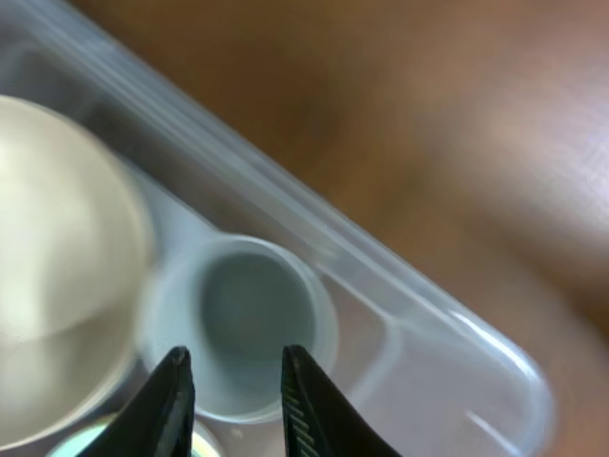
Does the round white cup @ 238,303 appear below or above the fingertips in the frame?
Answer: In the frame, the round white cup @ 238,303 is above the fingertips.
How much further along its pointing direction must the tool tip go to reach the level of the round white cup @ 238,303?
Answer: 177 mm more.
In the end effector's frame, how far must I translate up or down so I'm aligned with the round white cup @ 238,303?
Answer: Go 119 mm down.
